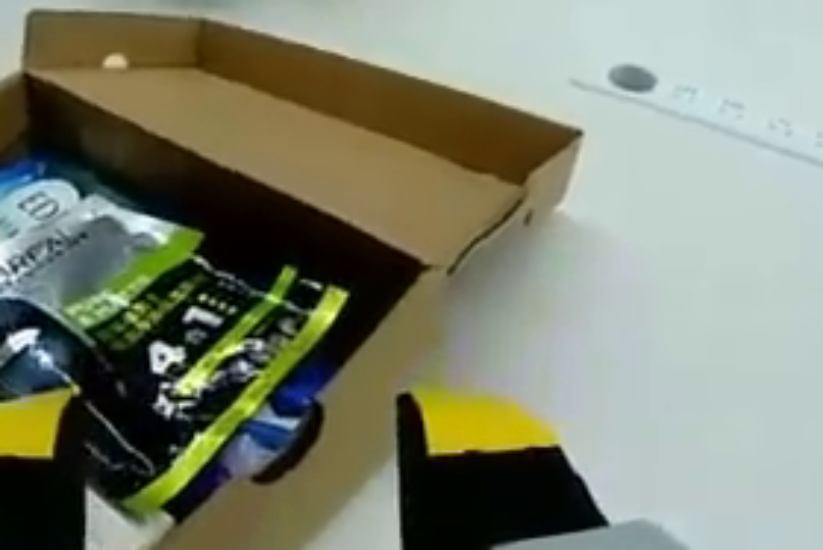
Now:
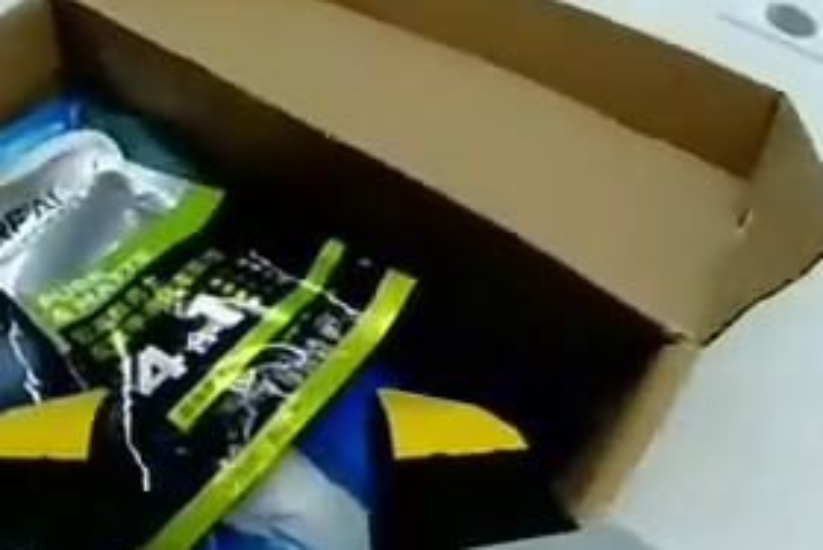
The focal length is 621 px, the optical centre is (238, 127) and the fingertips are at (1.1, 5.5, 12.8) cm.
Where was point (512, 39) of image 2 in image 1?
[378, 108]
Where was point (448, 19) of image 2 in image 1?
[331, 95]
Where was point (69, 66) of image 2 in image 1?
[35, 129]
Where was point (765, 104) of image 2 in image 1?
[564, 139]
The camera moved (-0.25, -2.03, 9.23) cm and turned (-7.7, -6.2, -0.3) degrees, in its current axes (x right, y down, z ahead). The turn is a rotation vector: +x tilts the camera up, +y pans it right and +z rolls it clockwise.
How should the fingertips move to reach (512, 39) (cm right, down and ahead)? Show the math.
Match in image 1: (378, 108)
Lens distortion: too large to triangulate
Depth ≈ 26.3 cm
Right of the camera ≈ 12.6 cm
Down from the camera ≈ -4.0 cm
From the fingertips = (right, down, depth) − fingertips = (12.6, -4.0, 26.3) − (1.1, 5.5, 12.8) = (11.5, -9.5, 13.5) cm
Would closing now pinch that exact spot? no
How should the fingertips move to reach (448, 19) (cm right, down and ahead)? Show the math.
Match in image 1: (331, 95)
Lens distortion: too large to triangulate
Depth ≈ 28.8 cm
Right of the camera ≈ 10.2 cm
Down from the camera ≈ -5.3 cm
From the fingertips = (right, down, depth) − fingertips = (10.2, -5.3, 28.8) − (1.1, 5.5, 12.8) = (9.1, -10.8, 16.0) cm
Would closing now pinch that exact spot? no
